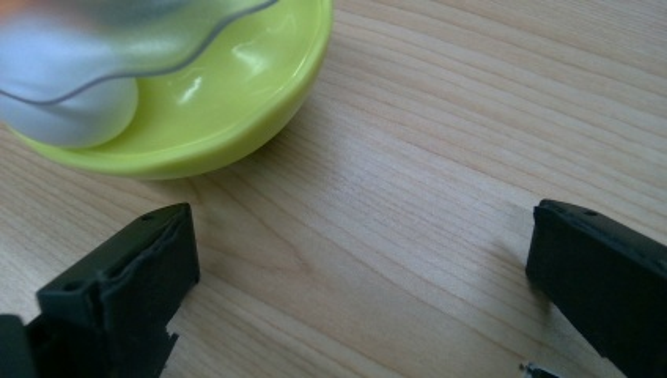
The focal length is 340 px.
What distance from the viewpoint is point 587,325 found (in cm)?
6.9

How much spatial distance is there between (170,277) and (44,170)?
0.082m

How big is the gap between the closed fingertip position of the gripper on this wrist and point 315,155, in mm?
24

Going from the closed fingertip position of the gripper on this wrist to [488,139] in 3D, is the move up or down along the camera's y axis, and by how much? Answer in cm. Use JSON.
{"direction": "up", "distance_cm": 2.4}

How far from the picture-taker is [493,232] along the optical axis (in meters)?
0.103

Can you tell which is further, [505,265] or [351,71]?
[351,71]

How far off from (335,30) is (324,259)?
0.097m

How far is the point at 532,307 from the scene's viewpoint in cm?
9.3

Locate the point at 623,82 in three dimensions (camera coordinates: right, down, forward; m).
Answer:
(0.110, -0.040, 0.129)

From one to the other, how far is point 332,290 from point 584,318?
0.191ft

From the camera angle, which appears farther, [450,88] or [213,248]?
[450,88]

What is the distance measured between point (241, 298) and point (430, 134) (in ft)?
0.266

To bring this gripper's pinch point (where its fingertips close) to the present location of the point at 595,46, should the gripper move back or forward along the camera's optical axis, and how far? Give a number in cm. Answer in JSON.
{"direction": "forward", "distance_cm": 2.5}

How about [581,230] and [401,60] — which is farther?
[401,60]

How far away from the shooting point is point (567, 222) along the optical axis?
0.237 feet

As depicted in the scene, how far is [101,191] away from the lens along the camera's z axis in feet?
0.365

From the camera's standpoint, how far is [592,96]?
0.126 m

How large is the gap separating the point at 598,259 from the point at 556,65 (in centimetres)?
9.8

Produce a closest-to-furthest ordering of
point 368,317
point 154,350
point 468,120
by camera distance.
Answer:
point 154,350
point 368,317
point 468,120

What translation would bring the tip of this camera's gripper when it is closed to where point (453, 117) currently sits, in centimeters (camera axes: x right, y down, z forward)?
(3.5, -3.2, 1.0)

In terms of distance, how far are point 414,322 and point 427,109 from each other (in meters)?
0.073

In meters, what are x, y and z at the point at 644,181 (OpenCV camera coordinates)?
(0.101, -0.002, 0.110)

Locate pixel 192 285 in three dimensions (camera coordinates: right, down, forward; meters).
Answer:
(-0.039, 0.027, 0.095)

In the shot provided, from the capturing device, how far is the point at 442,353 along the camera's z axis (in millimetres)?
89

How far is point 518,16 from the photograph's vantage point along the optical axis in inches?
5.75

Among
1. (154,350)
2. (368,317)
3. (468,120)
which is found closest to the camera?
(154,350)

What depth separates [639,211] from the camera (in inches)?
4.16
